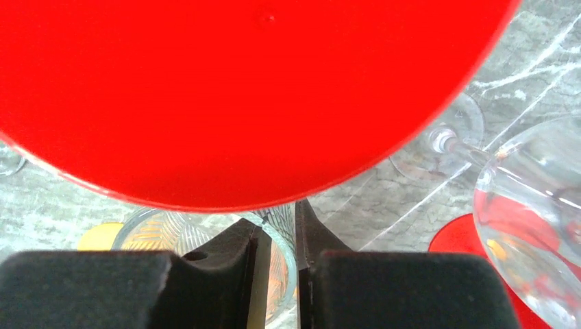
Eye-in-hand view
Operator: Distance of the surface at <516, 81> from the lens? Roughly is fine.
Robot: 197 mm
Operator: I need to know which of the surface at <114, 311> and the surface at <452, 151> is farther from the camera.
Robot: the surface at <452, 151>
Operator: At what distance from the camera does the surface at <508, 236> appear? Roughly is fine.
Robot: 100 mm
